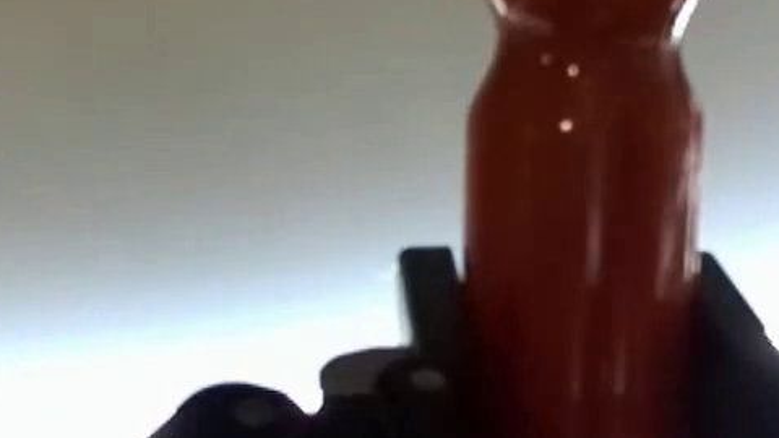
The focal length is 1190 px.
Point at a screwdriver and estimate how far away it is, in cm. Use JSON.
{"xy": [588, 124], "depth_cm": 13.9}
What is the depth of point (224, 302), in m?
0.546
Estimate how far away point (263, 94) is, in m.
0.494
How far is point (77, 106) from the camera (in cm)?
51.2
